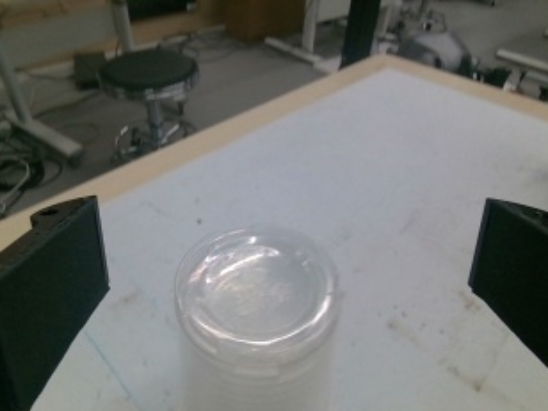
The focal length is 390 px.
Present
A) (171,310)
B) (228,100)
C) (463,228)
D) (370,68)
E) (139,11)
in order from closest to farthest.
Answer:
(171,310), (463,228), (370,68), (228,100), (139,11)

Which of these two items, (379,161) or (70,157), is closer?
(379,161)

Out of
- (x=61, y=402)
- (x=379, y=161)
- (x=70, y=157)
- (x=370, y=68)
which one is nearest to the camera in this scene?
(x=61, y=402)

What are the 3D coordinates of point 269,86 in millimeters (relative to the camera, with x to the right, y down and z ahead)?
(-28, -656, 2119)

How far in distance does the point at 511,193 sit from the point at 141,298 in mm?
432

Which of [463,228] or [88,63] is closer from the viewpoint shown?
[463,228]

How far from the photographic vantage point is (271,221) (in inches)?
15.71

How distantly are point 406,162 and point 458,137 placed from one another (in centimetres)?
11.8

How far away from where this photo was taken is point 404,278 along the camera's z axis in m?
0.35

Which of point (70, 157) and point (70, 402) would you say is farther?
point (70, 157)

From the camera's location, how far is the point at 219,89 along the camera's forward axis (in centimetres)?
203.4

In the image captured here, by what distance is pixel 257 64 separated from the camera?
92.83 inches

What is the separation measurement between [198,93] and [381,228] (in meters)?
1.77

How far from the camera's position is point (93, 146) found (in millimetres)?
1594

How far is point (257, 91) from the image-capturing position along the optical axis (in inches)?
80.85

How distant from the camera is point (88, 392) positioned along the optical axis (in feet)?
0.83

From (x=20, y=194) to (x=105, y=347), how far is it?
1.32 metres

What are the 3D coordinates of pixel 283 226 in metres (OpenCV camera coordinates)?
(0.009, 0.022, 0.394)

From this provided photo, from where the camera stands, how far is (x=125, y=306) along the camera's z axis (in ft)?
1.00

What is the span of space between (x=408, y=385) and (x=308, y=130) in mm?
363

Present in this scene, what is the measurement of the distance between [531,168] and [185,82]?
95.5 cm

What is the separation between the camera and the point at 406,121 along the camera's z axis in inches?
23.44

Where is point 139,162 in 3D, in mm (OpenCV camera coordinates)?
(-177, -56, 497)
